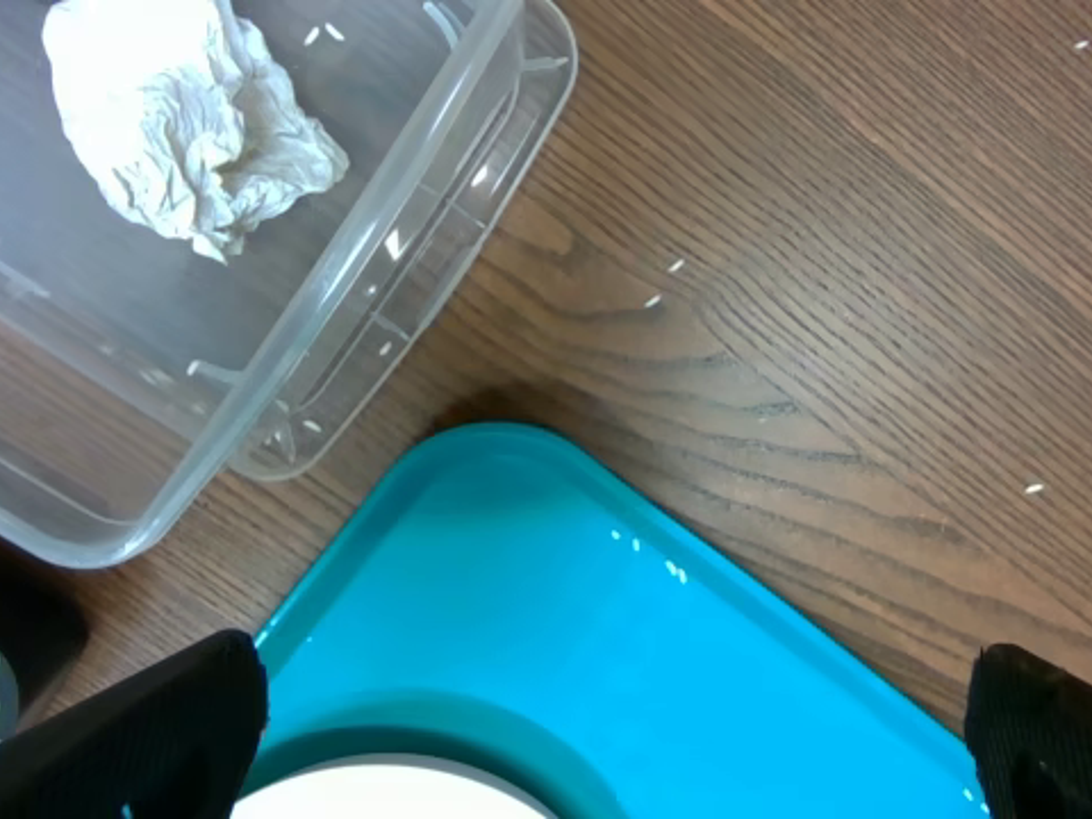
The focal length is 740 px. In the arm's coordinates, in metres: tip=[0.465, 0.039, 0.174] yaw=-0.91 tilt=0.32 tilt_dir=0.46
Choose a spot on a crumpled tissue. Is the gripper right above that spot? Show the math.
Crumpled tissue: at (187, 126)
Where the gripper would land: (586, 435)
Error right in the picture: about -0.116 m
Error up in the picture: about 0.097 m
Picture right, in the arm's axes = (cos(yaw), sin(yaw)) = (cos(-0.91), sin(-0.91)) = (0.614, -0.790)
Picture up, in the arm's axes = (-sin(yaw), cos(yaw)) = (0.790, 0.614)
Move = error right * picture right + error up * picture up = -0.116 * (0.614, -0.790) + 0.097 * (0.790, 0.614) = (0.005, 0.151) m
Target = tip + move = (0.465, 0.039) + (0.005, 0.151) = (0.470, 0.190) m
Length of the move = sqrt(0.005^2 + 0.151^2) = 0.151 m
Lined up (within 0.02 m)? 0.151 >= 0.02, so no
